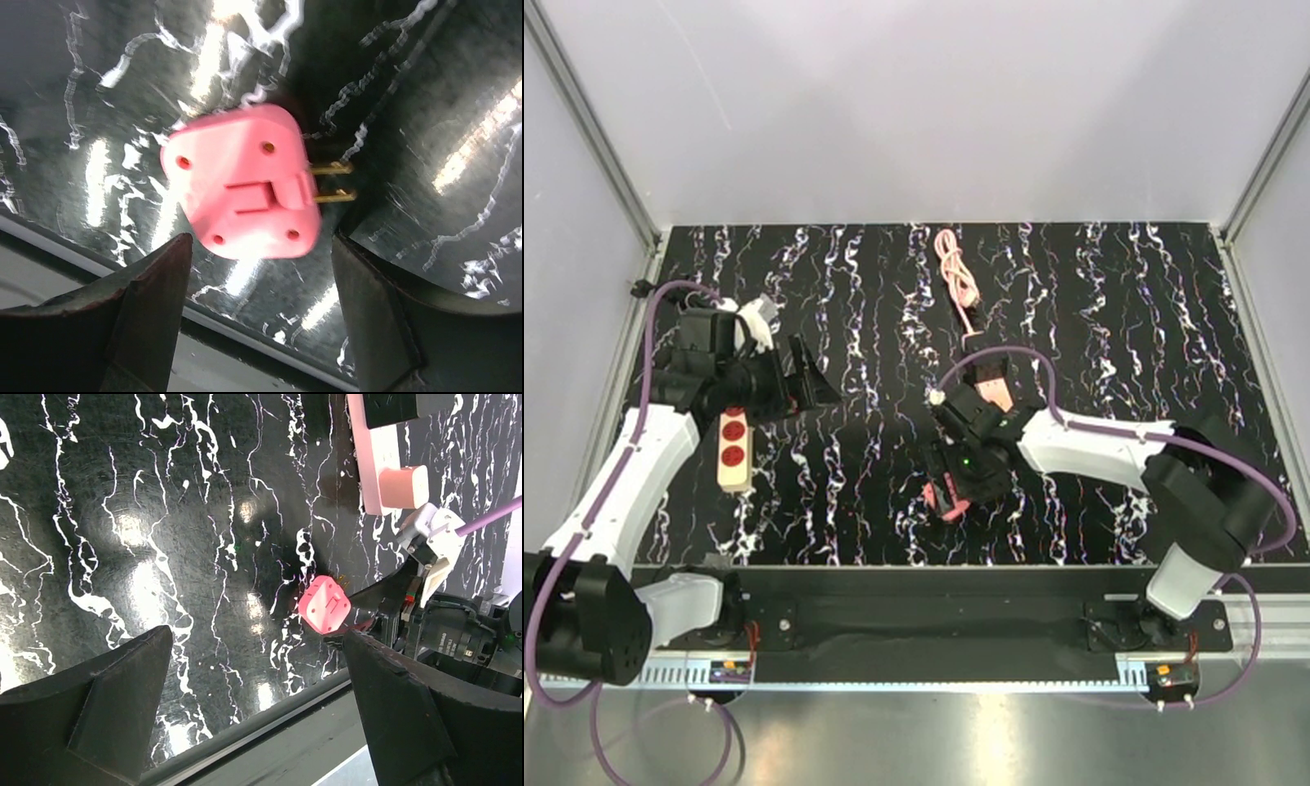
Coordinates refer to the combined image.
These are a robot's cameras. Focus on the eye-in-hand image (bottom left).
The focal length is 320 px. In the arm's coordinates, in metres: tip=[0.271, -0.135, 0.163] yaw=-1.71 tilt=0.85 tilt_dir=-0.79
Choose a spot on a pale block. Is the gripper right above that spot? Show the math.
Pale block: pixel (405, 486)
Going straight down, the gripper lands at: (157, 581)
Offset right in the image ≈ 0.247 m
Offset up in the image ≈ 0.089 m
Image right, in the arm's axes = (cos(yaw), sin(yaw)) = (cos(-1.71), sin(-1.71)) = (-0.139, -0.990)
Image up, in the arm's axes = (-sin(yaw), cos(yaw)) = (0.990, -0.139)
Move = offset right · image right + offset up · image up = 0.247 · (-0.139, -0.990) + 0.089 · (0.990, -0.139) = (0.054, -0.257) m
Target = tip + move = (0.271, -0.135) + (0.054, -0.257) = (0.325, -0.392) m
Length of the move = √(0.054² + (-0.257)²) = 0.263 m
Lined up (within 0.02 m)? 0.263 ≥ 0.02, so no
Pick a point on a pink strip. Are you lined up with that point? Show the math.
Pink strip: pixel (370, 467)
Going straight down, the gripper lands at: (157, 581)
Offset right in the image ≈ 0.238 m
Offset up in the image ≈ 0.111 m
Image right, in the arm's axes = (cos(yaw), sin(yaw)) = (cos(-1.71), sin(-1.71)) = (-0.139, -0.990)
Image up, in the arm's axes = (-sin(yaw), cos(yaw)) = (0.990, -0.139)
Move = offset right · image right + offset up · image up = 0.238 · (-0.139, -0.990) + 0.111 · (0.990, -0.139) = (0.077, -0.251) m
Target = tip + move = (0.271, -0.135) + (0.077, -0.251) = (0.348, -0.386) m
Length of the move = √(0.077² + (-0.251)²) = 0.263 m
Lined up (within 0.02 m)? 0.263 ≥ 0.02, so no
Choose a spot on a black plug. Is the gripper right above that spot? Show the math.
Black plug: pixel (391, 406)
Going straight down, the gripper lands at: (157, 581)
Offset right in the image ≈ 0.207 m
Offset up in the image ≈ 0.158 m
Image right, in the arm's axes = (cos(yaw), sin(yaw)) = (cos(-1.71), sin(-1.71)) = (-0.139, -0.990)
Image up, in the arm's axes = (-sin(yaw), cos(yaw)) = (0.990, -0.139)
Move = offset right · image right + offset up · image up = 0.207 · (-0.139, -0.990) + 0.158 · (0.990, -0.139) = (0.128, -0.227) m
Target = tip + move = (0.271, -0.135) + (0.128, -0.227) = (0.399, -0.362) m
Length of the move = √(0.128² + (-0.227)²) = 0.261 m
Lined up (within 0.02 m)? 0.261 ≥ 0.02, so no
